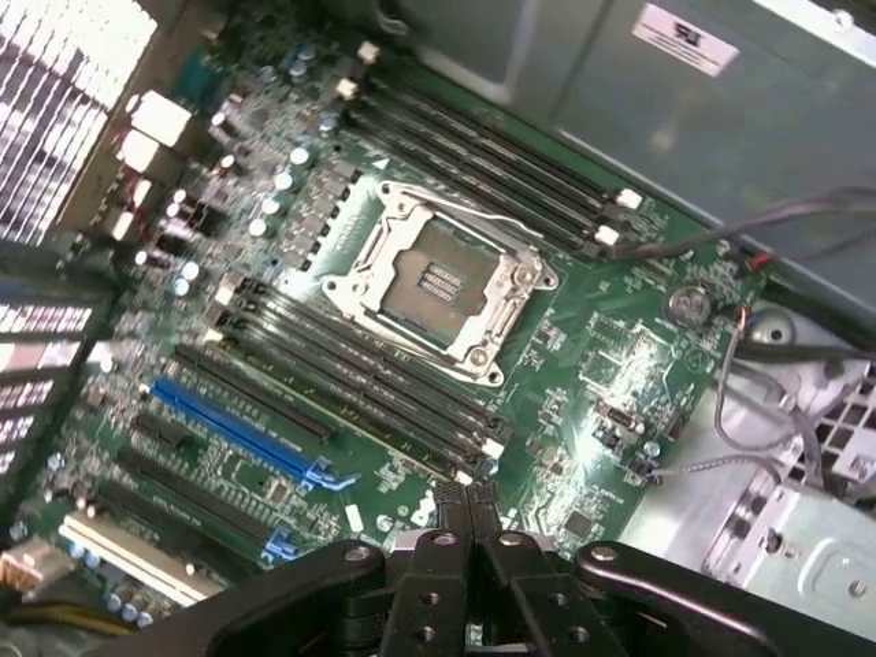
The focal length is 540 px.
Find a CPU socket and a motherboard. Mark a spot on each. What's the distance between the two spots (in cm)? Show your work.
CPU socket: pixel (440, 284), depth: about 27.3 cm
Motherboard: pixel (378, 307), depth: about 27.0 cm
Difference in the image plane: about 3.3 cm
Depth difference = 27.3 - 27.0 = 0.3 cm
Straight-line distance = sqrt(difference in the image plane^2 + depth difference^2) = sqrt(3.3^2 + 0.3^2) = 3.3 cm
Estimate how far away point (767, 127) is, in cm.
18.1
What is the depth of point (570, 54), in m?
0.20
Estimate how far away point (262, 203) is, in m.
0.28
